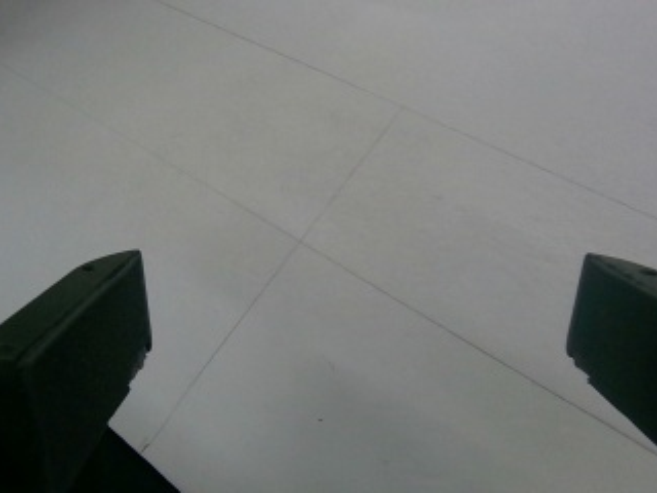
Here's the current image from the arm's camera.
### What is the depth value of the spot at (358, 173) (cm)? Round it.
Close to 22 centimeters.

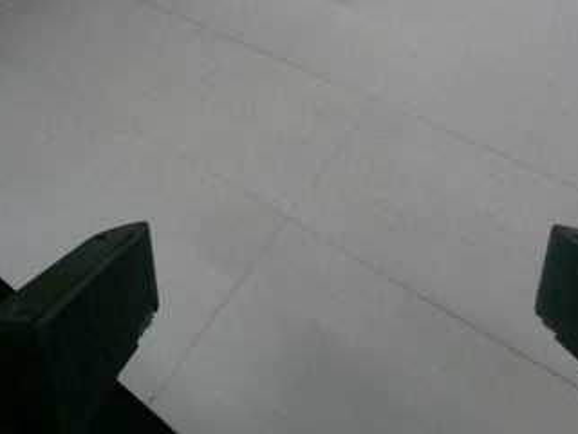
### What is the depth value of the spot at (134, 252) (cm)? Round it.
Close to 9 centimeters.

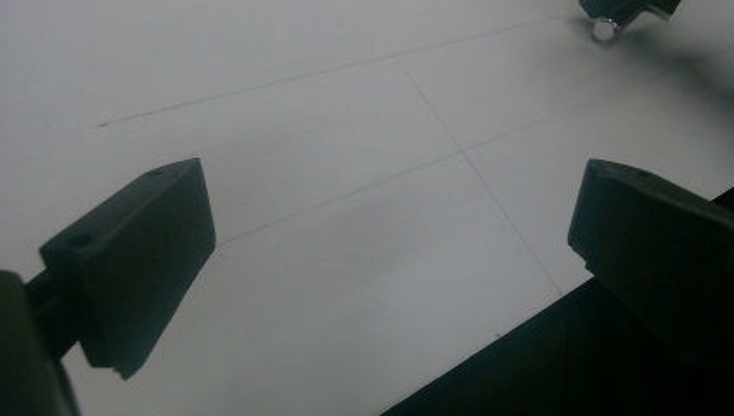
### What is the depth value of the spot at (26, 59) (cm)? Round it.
Close to 22 centimeters.

